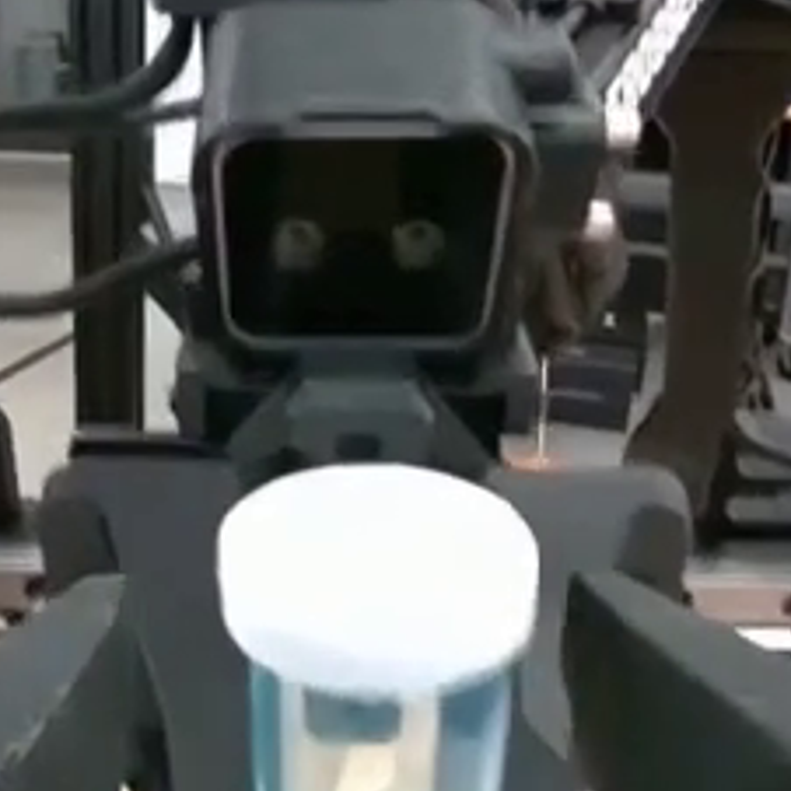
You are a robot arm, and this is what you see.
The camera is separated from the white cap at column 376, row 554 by 0.09 meters.
